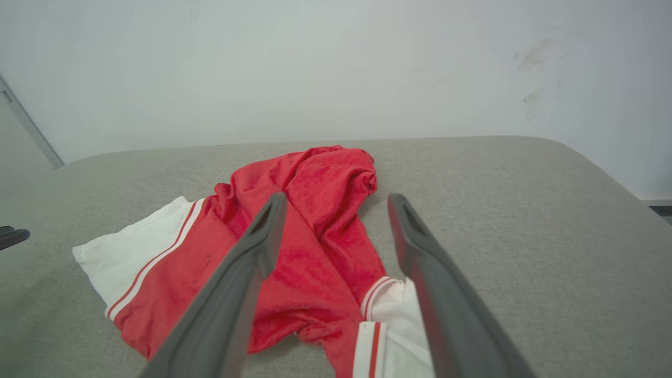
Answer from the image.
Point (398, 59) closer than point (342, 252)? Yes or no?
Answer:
No
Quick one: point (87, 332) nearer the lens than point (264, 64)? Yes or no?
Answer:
Yes
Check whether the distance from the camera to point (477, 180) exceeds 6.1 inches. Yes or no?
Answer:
Yes
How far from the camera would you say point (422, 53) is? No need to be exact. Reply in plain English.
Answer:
Depth: 22 inches.
